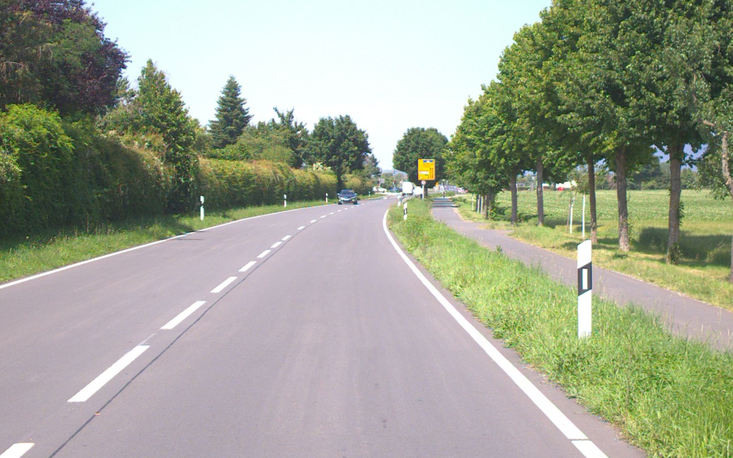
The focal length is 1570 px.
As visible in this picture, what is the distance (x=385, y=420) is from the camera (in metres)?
10.5

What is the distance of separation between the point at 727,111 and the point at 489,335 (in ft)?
79.9

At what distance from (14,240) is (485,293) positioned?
50.9 feet

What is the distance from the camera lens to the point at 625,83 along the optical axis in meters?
46.4

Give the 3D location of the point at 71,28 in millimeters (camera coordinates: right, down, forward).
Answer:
(-8869, -6011, 47172)

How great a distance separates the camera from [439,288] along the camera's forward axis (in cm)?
2499

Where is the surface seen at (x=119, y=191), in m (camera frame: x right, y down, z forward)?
(-7.73, -1.15, 49.07)

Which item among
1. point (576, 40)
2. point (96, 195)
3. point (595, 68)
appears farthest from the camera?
point (576, 40)

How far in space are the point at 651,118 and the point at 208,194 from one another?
33548mm

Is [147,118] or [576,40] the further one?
[147,118]

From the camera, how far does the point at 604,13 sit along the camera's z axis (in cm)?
5309

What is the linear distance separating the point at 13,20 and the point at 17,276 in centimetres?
1706

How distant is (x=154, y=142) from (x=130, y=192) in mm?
14028

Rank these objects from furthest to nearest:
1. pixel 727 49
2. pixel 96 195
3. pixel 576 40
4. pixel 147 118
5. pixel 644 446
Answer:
pixel 147 118
pixel 576 40
pixel 96 195
pixel 727 49
pixel 644 446

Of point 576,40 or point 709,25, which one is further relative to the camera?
point 576,40

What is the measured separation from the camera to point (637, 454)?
9.32 meters

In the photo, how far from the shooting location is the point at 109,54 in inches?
1869

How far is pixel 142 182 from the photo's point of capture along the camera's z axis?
52903mm

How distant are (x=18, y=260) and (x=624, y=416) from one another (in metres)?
20.2

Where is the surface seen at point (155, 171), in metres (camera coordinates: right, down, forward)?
(-7.42, -2.00, 55.14)

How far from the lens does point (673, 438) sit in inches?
349

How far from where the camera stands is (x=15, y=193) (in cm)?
3454
